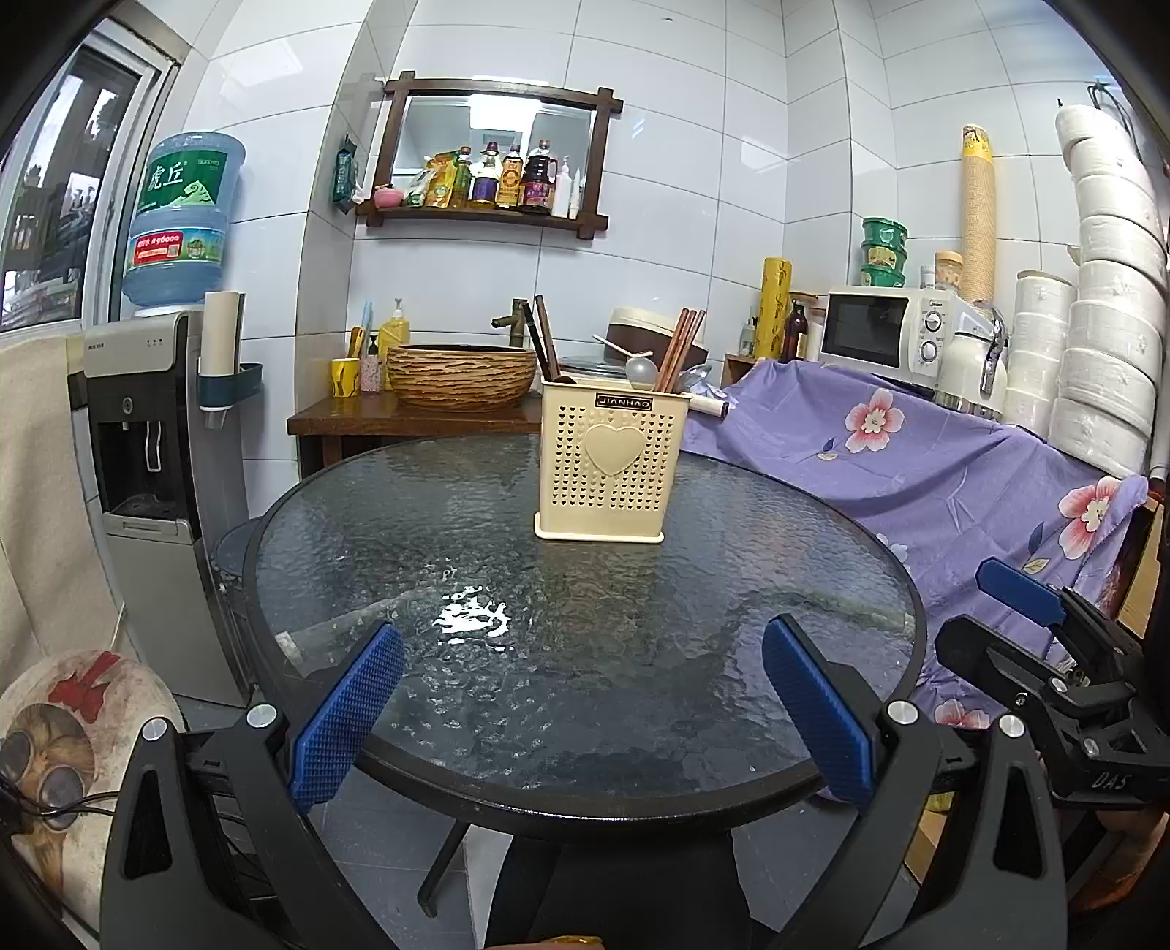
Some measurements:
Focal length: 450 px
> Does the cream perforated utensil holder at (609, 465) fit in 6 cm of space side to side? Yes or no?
No.
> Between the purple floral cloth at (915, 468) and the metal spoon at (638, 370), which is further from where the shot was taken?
The purple floral cloth.
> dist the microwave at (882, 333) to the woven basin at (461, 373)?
104.4 cm.
